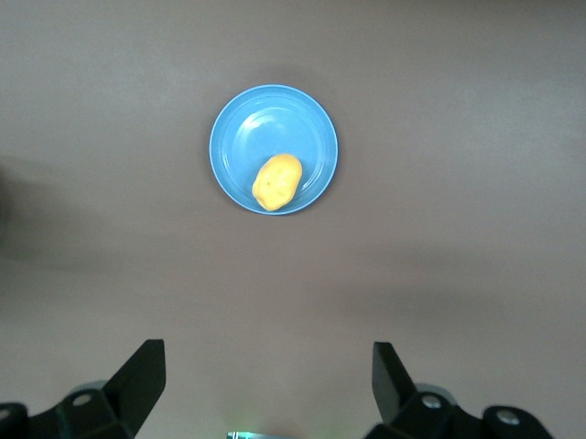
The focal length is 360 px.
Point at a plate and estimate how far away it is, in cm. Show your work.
Position in the image: (236, 127)
Edges: (209, 149), (338, 149)
Apparent size = 338 - 209 = 129 px
Actual size ≈ 20.1 cm
Distance = focal length * actual size / apparent size = 360 * 20.1 / 129 = 56.1 cm
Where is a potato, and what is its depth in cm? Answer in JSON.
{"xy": [276, 181], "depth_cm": 53.1}
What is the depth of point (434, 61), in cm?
54.8
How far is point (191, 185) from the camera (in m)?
0.587
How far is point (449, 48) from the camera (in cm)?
54.4
